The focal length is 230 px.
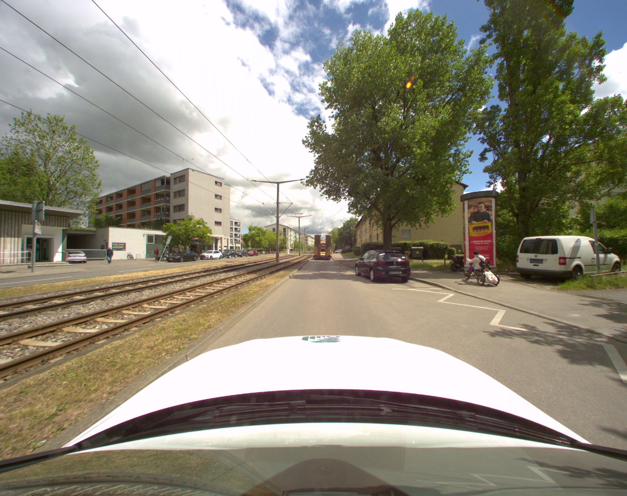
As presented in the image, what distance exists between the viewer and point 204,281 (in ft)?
39.6

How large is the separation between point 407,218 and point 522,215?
29.8ft

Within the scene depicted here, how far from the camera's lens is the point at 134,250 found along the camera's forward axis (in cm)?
3891

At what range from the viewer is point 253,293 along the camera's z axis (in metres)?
7.64

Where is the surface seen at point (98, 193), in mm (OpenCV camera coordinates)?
(-32746, -7857, 35010)

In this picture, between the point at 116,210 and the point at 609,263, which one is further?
the point at 116,210

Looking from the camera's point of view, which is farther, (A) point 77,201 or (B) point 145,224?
(B) point 145,224

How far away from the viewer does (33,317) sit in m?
5.87

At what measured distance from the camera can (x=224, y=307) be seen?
5.96 meters

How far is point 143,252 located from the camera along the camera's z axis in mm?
40003

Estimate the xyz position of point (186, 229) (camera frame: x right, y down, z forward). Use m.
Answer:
(-20.20, -2.61, 36.05)

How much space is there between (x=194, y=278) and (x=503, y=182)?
18.2m

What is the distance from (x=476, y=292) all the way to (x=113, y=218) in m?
76.6

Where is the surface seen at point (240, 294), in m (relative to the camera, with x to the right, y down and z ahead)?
(-2.51, 1.53, 7.61)

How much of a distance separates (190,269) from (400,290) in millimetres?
15833

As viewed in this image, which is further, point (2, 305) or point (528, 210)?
point (528, 210)

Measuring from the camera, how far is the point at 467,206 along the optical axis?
1228cm

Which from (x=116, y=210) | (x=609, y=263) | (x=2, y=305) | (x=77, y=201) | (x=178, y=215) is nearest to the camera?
(x=2, y=305)

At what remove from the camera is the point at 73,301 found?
7.07 meters

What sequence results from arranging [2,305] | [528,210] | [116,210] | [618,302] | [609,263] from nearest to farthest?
[618,302] → [2,305] → [609,263] → [528,210] → [116,210]

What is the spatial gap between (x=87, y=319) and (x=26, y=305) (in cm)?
373

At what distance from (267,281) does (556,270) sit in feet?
37.4

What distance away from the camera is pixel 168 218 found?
47.0m
